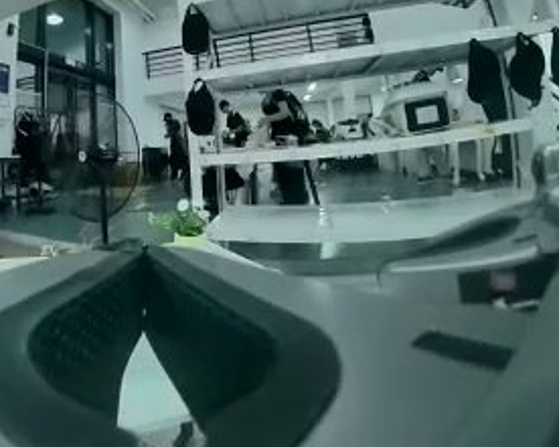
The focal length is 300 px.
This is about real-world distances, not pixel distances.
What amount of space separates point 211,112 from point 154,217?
656mm

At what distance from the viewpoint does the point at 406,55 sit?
146.5 centimetres

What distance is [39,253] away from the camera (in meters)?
2.097

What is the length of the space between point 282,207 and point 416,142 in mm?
896

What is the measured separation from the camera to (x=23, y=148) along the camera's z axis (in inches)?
124.45

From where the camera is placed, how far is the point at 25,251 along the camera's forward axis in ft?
6.837

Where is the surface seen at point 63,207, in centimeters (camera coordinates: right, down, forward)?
(-274.5, -2.5, 345.5)

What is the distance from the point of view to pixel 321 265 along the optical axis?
224.1 cm

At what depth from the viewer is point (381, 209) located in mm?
1882

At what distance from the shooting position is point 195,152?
56.17 inches

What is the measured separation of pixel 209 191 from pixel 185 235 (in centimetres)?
221.8

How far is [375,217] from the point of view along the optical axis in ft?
5.629

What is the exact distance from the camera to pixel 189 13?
1.225 m

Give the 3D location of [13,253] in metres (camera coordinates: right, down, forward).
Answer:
(-2.081, 0.448, 2.003)

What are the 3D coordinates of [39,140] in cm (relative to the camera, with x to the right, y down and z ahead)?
(-330.7, -96.3, 333.8)

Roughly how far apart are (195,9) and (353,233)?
4.307 ft
